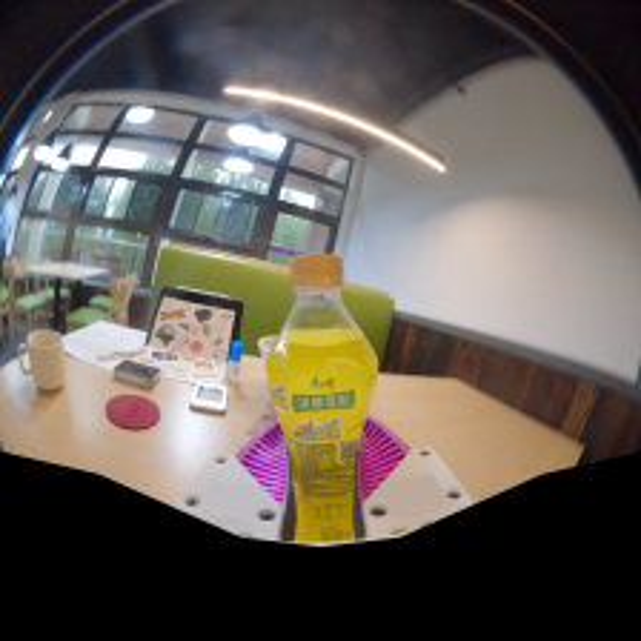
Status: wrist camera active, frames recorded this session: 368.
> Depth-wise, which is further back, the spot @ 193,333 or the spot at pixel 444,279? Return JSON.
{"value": "spot at pixel 444,279"}
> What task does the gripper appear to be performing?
Grasping or handling a bottle
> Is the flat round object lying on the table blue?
No, it is dark red.
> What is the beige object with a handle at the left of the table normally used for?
Holding drinks
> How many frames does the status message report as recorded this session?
The status message reports 368 frames recorded this session.
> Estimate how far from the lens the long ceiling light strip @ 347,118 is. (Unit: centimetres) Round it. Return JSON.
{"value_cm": 89}
